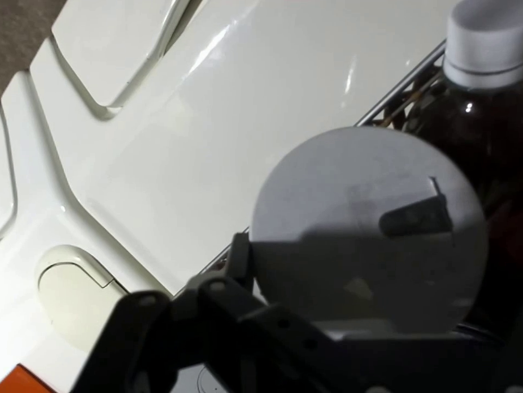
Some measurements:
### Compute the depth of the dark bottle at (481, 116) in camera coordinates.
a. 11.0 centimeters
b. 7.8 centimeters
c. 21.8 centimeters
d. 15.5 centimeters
d

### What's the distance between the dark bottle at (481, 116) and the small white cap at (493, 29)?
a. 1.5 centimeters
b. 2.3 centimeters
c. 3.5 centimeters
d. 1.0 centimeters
c

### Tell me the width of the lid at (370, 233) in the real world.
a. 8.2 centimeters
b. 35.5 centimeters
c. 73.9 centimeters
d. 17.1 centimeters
a

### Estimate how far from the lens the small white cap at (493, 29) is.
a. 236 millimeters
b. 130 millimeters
b

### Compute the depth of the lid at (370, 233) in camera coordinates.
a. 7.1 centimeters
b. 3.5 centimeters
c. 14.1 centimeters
c

